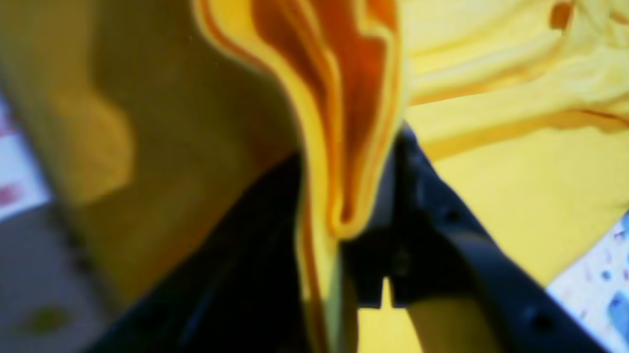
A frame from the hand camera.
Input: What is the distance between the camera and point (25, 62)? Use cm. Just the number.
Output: 16.5
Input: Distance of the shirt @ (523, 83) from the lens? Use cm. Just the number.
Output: 28.9
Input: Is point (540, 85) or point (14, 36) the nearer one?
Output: point (14, 36)
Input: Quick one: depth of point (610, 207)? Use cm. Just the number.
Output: 29.4
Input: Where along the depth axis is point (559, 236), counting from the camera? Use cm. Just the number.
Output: 26.9
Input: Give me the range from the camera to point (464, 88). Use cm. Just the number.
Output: 26.7
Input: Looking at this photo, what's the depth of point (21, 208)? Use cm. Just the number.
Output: 16.4
